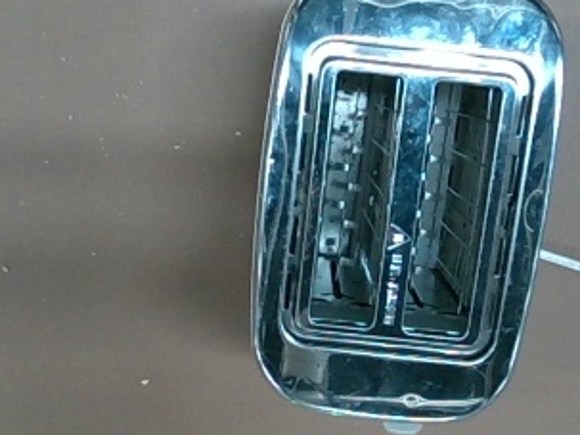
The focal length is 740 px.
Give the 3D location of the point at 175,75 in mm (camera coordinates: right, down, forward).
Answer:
(-88, -109, 565)

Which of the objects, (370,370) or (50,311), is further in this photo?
(50,311)

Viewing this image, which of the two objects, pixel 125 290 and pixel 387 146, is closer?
pixel 387 146

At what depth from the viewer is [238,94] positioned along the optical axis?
1.859 ft

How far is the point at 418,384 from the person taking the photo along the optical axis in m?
0.417

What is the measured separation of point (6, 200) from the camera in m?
0.585

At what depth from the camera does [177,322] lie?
0.602 m

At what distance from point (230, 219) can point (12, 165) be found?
0.580 ft

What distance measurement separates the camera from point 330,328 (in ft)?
1.366

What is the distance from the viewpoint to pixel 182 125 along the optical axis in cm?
57.2

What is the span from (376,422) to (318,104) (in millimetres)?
326

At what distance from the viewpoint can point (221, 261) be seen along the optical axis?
59.1 cm

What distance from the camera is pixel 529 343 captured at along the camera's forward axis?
59.7 centimetres

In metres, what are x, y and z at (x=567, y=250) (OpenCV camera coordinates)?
(0.217, 0.025, 0.582)

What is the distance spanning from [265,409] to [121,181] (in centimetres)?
22.0

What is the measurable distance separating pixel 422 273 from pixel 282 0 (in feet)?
0.743

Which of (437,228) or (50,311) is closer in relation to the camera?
(437,228)

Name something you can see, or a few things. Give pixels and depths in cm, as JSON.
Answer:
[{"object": "silver two-slot toaster", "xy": [410, 223], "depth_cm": 39.8}]
